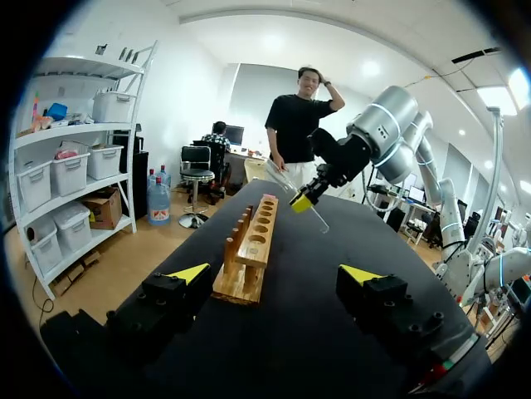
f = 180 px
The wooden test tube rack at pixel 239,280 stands 85 millimetres high.
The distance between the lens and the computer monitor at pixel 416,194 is 2203 millimetres.
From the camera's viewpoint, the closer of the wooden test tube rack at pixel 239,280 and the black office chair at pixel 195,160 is the wooden test tube rack.
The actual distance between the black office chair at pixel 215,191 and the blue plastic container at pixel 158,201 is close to 967 millimetres.
